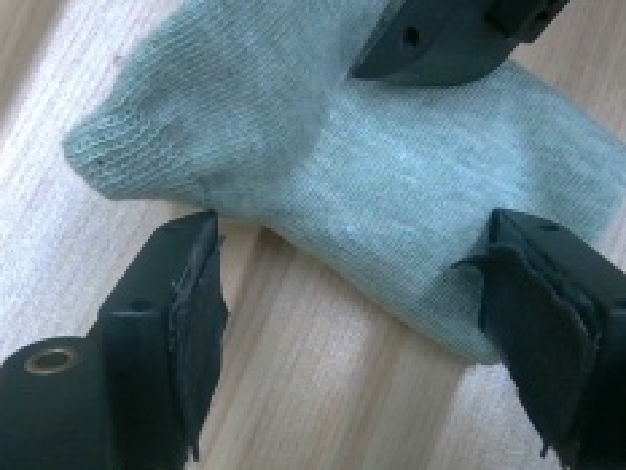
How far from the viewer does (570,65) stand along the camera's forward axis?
0.130 metres

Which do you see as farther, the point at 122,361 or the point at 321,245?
the point at 321,245

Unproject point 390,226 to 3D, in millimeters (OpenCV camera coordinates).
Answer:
(14, -1, 101)

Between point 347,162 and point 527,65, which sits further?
point 527,65

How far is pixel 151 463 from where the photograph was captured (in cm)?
7.5

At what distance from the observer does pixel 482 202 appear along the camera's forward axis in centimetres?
10.1

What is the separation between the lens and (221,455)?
108 millimetres

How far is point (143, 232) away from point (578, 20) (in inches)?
4.17

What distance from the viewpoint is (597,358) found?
0.068 metres

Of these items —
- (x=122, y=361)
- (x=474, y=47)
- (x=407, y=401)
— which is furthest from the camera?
(x=407, y=401)

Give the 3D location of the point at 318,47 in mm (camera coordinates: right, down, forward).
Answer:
(1, -31, 98)

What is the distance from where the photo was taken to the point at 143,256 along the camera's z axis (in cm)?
8.4

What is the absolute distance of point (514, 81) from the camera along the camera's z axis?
0.359 ft

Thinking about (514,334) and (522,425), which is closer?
(514,334)

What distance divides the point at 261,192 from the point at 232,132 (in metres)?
0.011

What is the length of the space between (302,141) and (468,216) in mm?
31

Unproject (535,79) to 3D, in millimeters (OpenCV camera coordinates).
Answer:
(42, -29, 111)

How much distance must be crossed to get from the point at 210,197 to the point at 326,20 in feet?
0.112

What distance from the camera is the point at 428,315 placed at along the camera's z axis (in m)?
0.100

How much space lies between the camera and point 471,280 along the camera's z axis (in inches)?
3.77

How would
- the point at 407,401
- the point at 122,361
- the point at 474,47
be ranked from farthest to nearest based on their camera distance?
1. the point at 407,401
2. the point at 474,47
3. the point at 122,361

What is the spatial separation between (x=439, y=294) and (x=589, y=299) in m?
0.029

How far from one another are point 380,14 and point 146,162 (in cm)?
4.5
